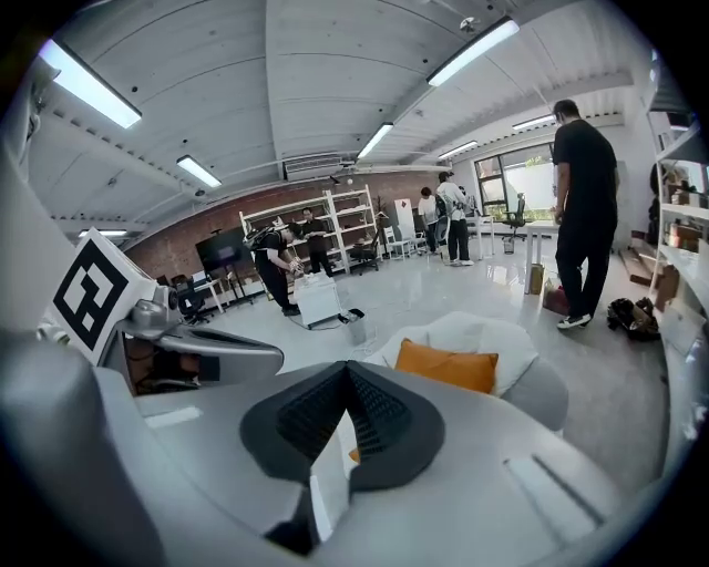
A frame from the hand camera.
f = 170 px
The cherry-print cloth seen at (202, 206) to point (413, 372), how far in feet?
Not in the image
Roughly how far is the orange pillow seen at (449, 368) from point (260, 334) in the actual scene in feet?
7.2 feet
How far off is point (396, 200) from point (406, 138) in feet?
5.1 feet
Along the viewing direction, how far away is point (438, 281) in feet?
7.6 feet
